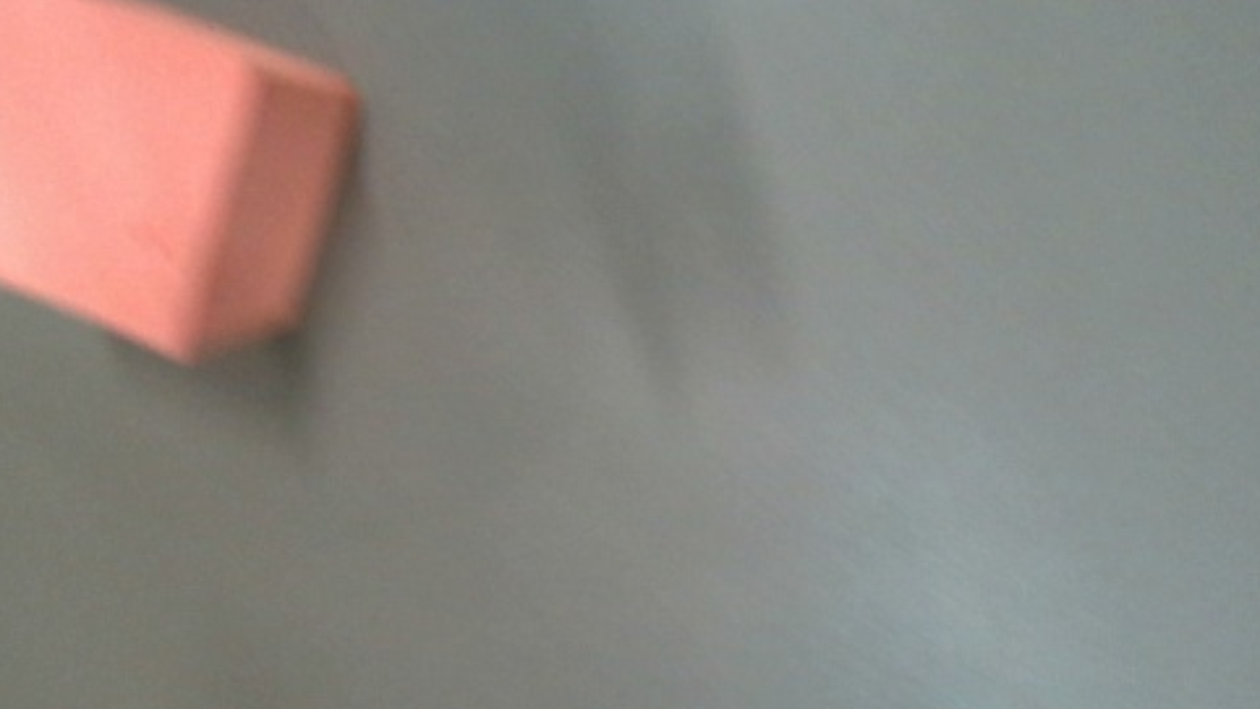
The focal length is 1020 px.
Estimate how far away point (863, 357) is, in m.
0.253
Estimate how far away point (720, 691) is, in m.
0.281
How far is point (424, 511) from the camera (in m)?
0.278
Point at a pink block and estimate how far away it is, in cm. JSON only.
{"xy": [139, 171], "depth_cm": 20.6}
